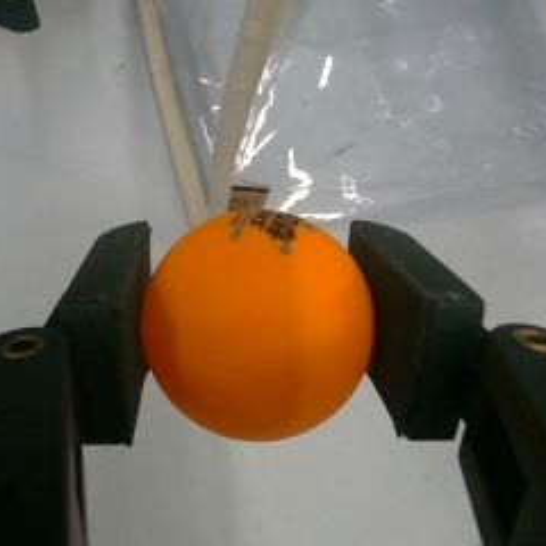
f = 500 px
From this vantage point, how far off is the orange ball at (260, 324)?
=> ~0.082 m
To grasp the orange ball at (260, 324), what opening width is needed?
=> ~0.041 m
